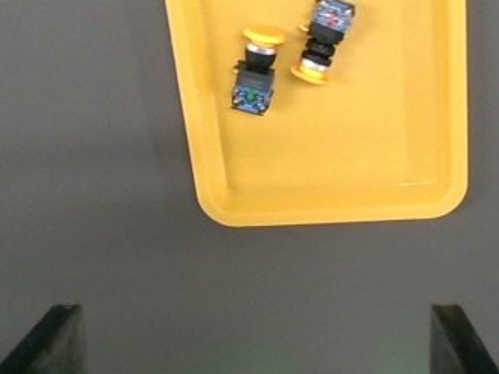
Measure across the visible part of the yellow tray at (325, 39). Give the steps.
Actual span ≈ 26.3 cm
Endpoints: (173, 47), (464, 32)
Span in the image = √((464 − 173)² + (47 − 32)²) = 291 px
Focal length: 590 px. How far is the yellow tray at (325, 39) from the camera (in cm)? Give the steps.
Distance = focal length × actual span ÷ span in the image = 590 × 26.3 ÷ 291 = 53.3 cm
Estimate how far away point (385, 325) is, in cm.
65.0
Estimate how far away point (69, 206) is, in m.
0.646
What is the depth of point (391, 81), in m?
0.567
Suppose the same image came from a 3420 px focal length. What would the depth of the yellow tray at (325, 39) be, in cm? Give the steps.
Distance = focal length × actual span ÷ span in the image = 3420 × 26.3 ÷ 291 = 309.1 cm
